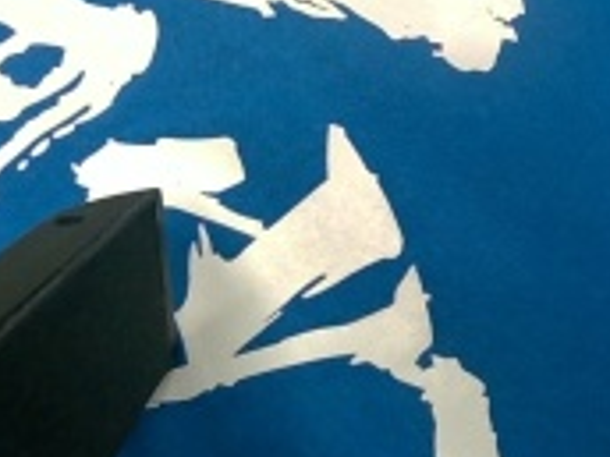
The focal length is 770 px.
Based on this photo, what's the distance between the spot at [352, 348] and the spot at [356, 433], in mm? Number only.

10

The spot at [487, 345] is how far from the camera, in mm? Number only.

94

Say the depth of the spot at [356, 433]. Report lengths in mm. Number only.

92

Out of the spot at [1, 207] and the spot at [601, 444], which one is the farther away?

spot at [1, 207]

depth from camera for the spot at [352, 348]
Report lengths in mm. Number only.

96

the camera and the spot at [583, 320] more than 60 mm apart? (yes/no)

Yes

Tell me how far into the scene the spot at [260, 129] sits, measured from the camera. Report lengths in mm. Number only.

110

